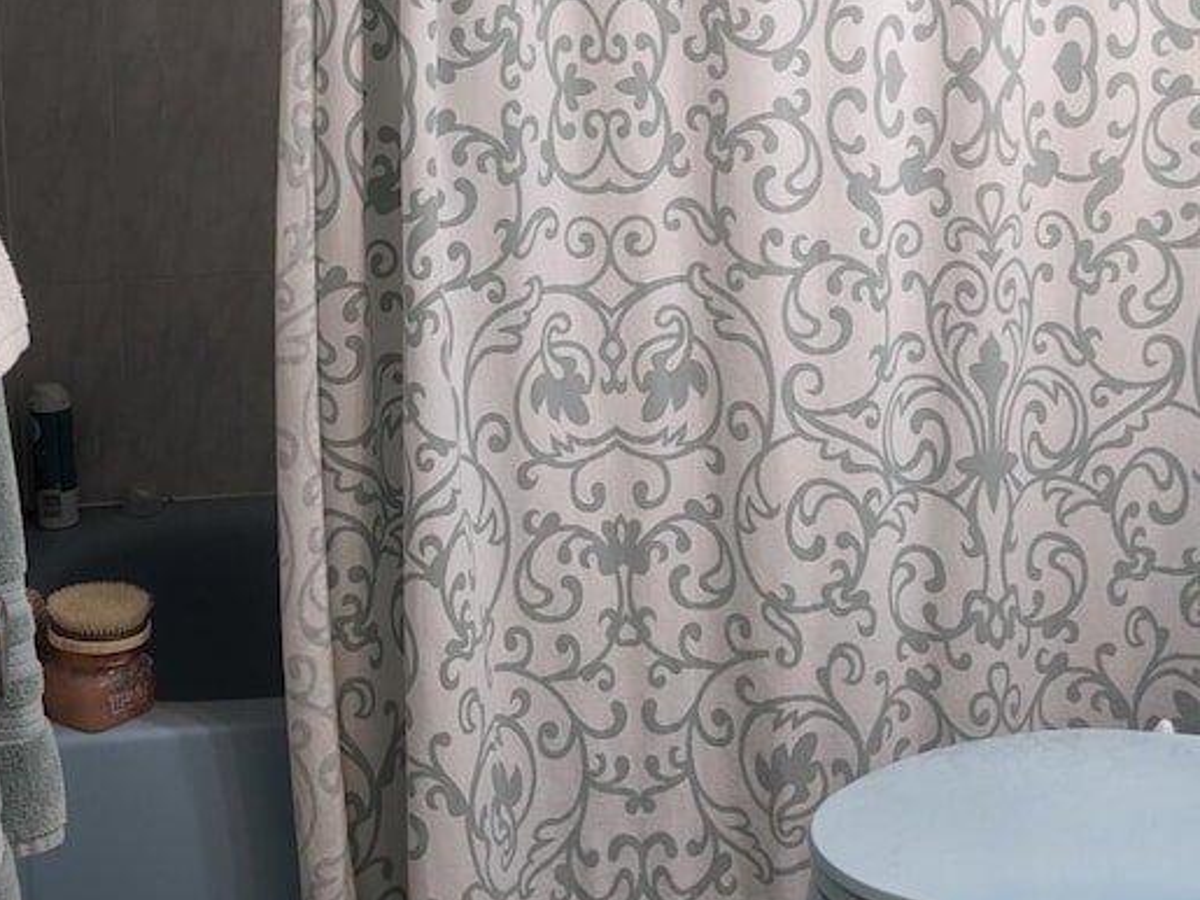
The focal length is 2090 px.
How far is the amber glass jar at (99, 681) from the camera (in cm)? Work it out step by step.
Edges: (43, 681), (154, 681)
Real size ~ 11.5 cm
Size in the image = 154 - 43 = 111 px
Distance = focal length * real size / size in the image = 2090 * 11.5 / 111 = 216.5 cm
